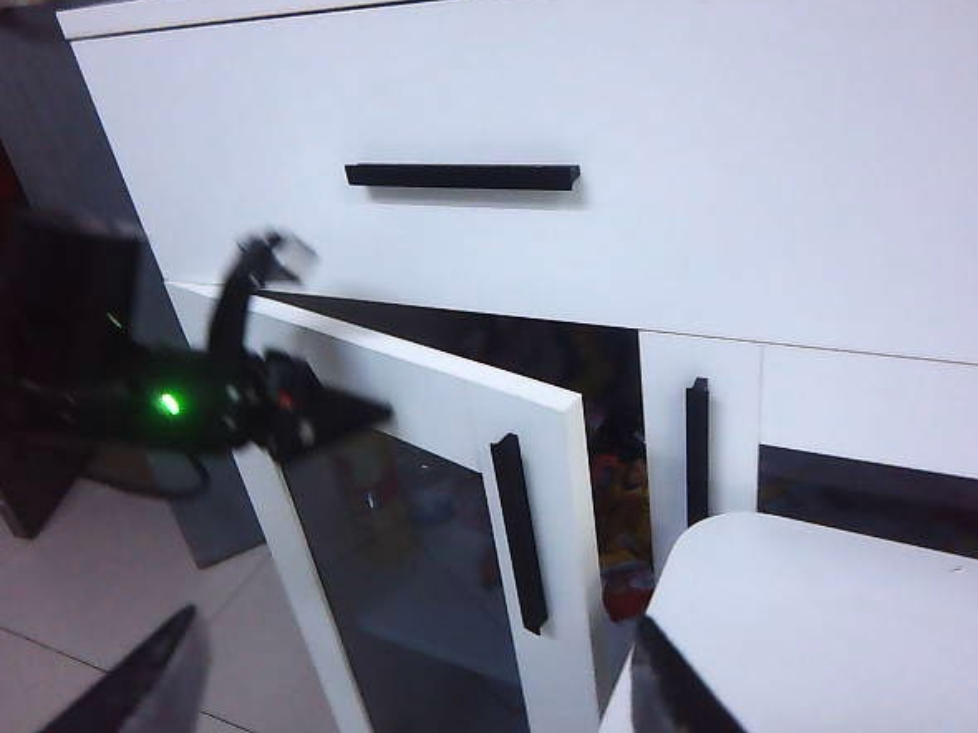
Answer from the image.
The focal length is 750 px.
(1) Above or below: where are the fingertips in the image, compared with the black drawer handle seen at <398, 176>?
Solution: below
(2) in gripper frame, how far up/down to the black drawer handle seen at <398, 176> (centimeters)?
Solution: down 7.2 centimetres
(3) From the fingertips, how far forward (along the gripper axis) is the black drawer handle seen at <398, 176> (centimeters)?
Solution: 36.4 centimetres
